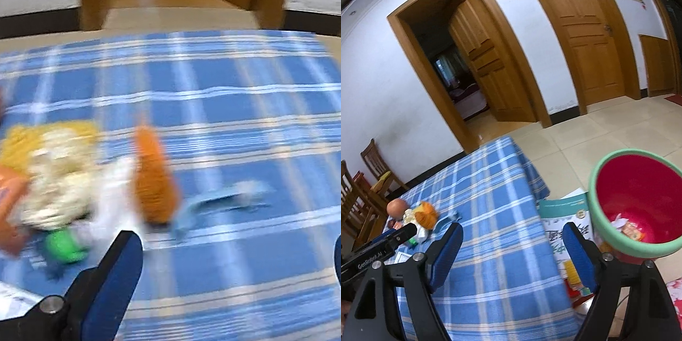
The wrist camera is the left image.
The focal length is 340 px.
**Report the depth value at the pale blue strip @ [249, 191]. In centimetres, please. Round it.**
23cm.

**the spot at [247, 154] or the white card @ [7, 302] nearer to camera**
The white card @ [7, 302].

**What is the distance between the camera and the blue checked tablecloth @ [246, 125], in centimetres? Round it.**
30cm.

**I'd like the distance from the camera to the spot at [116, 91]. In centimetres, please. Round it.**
33cm.

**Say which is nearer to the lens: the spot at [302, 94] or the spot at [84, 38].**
The spot at [302, 94].

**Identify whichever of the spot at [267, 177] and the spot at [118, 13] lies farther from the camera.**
The spot at [118, 13].

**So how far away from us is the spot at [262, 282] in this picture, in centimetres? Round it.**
21cm.

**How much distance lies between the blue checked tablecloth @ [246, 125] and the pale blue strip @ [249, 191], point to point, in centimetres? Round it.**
9cm.

